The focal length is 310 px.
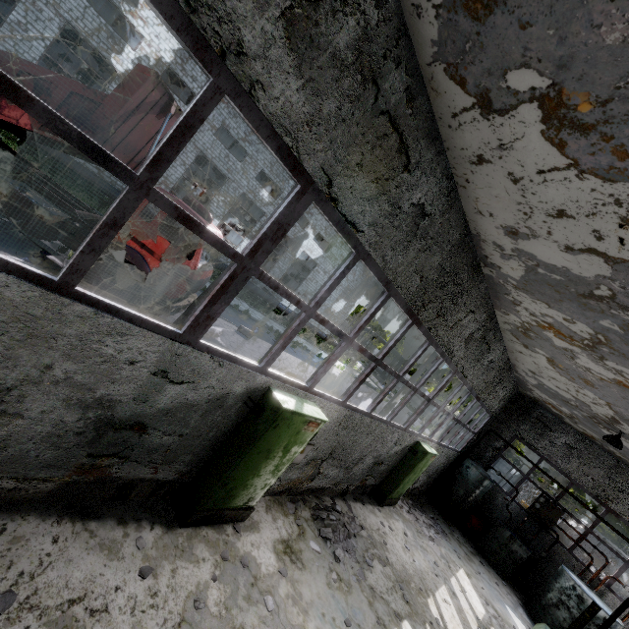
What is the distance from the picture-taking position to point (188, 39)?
2.48m

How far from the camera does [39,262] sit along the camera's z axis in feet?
28.0

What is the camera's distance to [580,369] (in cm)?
790

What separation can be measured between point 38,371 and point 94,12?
966 inches

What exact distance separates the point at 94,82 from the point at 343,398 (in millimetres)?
42212

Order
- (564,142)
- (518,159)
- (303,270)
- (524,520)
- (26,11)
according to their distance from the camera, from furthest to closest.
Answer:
(303,270) > (26,11) > (524,520) > (518,159) > (564,142)

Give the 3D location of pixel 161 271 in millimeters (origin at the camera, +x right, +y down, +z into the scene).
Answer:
(-4172, -1167, 8586)

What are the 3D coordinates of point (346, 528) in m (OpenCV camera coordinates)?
(0.78, 5.25, 7.72)

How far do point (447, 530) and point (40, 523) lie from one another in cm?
1472

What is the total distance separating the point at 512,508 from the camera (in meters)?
14.4

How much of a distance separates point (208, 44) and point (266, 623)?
22.8 ft

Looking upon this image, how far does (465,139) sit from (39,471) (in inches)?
259

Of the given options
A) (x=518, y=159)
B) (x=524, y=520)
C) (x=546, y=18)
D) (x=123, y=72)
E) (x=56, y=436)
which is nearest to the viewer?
(x=546, y=18)

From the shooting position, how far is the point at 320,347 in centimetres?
3362

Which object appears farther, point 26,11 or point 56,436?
point 26,11

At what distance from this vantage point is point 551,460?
14.3 m

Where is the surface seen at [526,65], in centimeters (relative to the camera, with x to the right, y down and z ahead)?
(192, -225, 285)

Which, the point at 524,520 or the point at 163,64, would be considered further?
the point at 163,64

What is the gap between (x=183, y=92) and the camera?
30.5m

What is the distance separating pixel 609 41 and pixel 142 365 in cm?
509

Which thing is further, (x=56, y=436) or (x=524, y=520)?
(x=524, y=520)

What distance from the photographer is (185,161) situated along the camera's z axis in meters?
23.5
